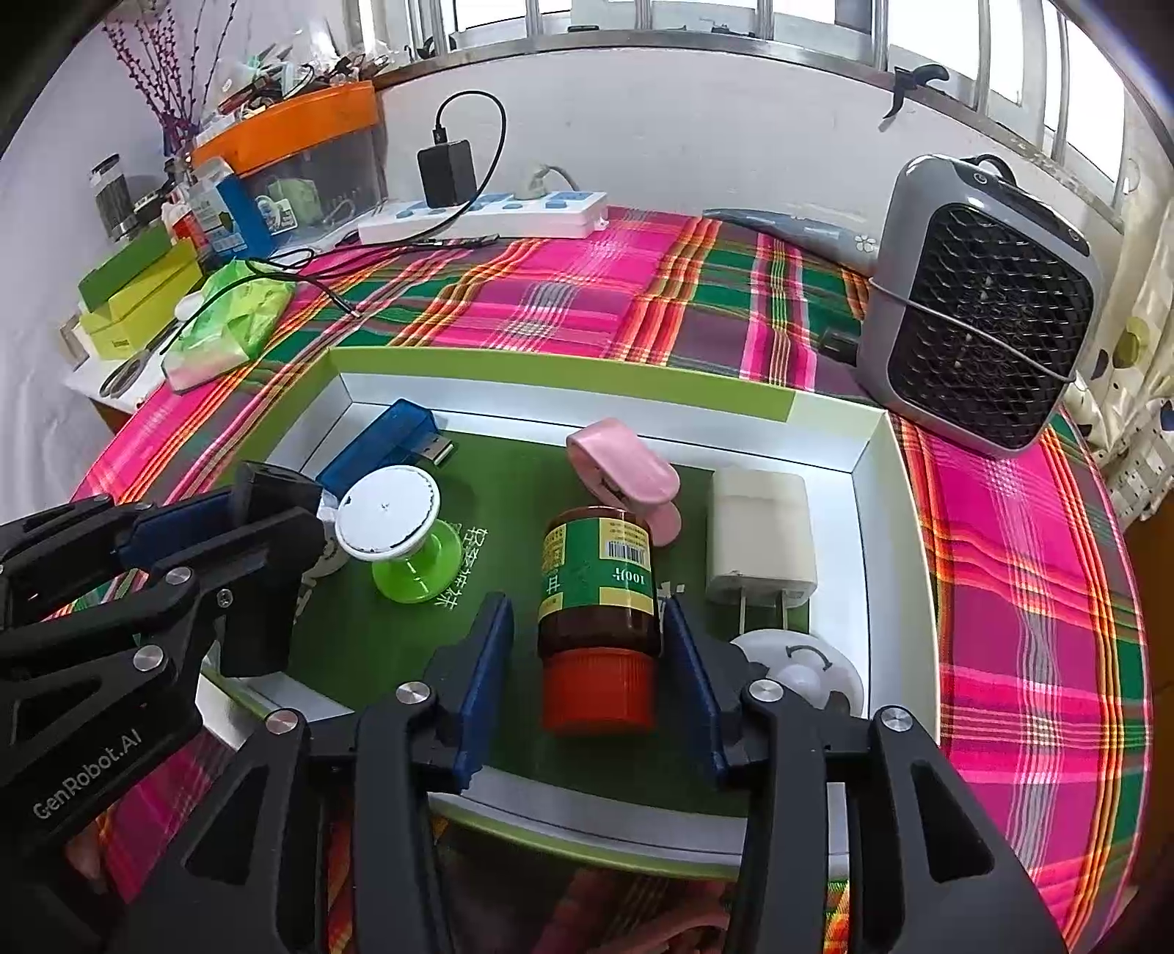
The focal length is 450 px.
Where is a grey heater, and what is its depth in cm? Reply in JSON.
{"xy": [955, 343], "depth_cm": 13.5}
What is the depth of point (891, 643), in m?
0.105
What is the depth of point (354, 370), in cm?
18.7
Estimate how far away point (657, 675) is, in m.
0.102
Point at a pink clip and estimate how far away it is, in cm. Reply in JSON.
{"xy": [613, 461], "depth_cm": 14.0}
